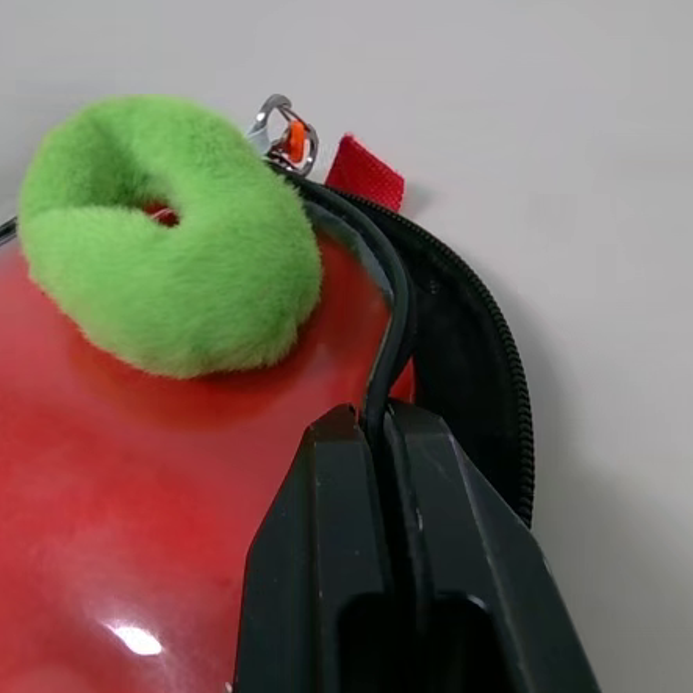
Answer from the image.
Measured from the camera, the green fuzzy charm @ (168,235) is 11.5 centimeters away.
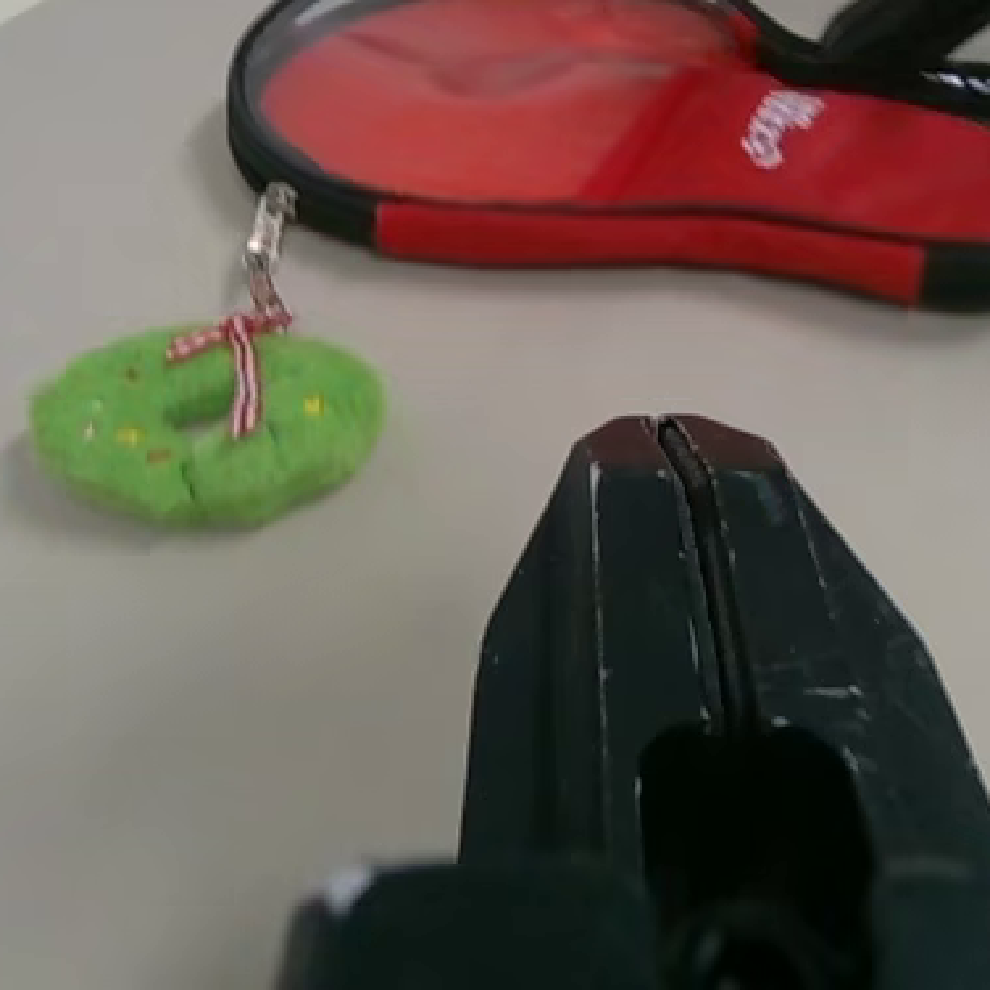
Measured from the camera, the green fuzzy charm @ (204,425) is 23.1 centimeters away.
